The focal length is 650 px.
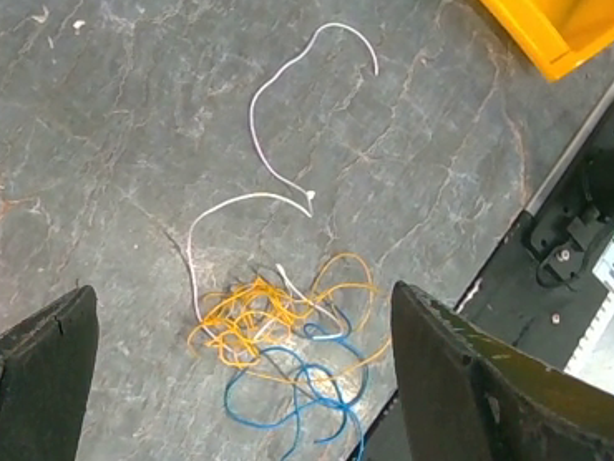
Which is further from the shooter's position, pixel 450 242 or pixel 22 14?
pixel 450 242

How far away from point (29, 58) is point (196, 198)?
145 mm

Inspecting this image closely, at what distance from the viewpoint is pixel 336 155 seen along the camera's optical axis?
0.502 metres

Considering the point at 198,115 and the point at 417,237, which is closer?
the point at 198,115

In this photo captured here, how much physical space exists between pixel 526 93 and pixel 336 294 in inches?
10.28

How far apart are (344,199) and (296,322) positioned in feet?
0.330

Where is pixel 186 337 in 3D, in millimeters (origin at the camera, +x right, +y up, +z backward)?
(-82, -73, -439)

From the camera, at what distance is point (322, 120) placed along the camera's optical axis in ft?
1.638

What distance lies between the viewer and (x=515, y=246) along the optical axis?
0.564 m

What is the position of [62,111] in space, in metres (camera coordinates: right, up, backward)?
(-0.162, 0.079, -0.417)

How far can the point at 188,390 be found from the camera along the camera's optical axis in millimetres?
436

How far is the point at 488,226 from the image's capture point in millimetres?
558

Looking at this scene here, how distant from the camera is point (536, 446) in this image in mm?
77

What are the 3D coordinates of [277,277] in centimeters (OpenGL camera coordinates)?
(-2.2, -3.4, -47.1)

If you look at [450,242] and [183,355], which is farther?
[450,242]

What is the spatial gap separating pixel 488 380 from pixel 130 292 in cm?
36.1

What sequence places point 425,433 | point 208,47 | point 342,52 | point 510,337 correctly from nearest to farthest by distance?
1. point 425,433
2. point 208,47
3. point 342,52
4. point 510,337

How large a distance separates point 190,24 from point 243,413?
0.915 feet

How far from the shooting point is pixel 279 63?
1.602 ft

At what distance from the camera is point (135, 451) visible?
0.417 metres

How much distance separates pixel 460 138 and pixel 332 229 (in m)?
0.145

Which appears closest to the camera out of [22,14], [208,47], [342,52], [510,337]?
[22,14]

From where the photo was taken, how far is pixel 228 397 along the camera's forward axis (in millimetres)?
447
